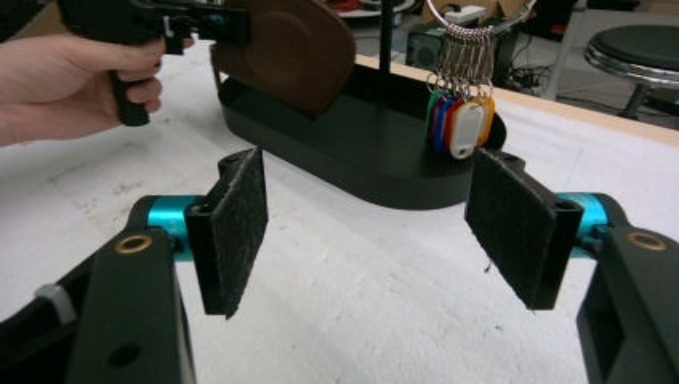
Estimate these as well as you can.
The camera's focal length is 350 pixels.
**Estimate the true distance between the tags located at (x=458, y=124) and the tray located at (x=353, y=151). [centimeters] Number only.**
9.4

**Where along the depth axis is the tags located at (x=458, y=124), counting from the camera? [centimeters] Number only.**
27.0

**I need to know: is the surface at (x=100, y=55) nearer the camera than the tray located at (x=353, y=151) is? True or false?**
true

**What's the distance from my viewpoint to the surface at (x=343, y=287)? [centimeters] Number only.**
20.9

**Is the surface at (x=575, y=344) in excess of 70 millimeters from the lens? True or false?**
true

